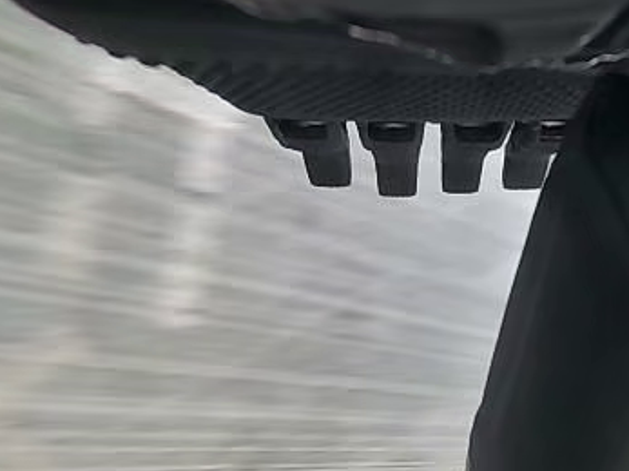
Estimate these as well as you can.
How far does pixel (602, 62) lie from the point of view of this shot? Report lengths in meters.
0.051 meters

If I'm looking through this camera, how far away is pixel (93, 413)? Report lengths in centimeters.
58.2 centimeters

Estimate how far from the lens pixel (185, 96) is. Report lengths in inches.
27.9 inches

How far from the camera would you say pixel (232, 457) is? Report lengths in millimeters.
632 millimeters

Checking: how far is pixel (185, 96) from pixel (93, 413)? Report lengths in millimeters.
370 millimeters

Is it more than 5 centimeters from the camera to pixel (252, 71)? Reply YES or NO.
YES

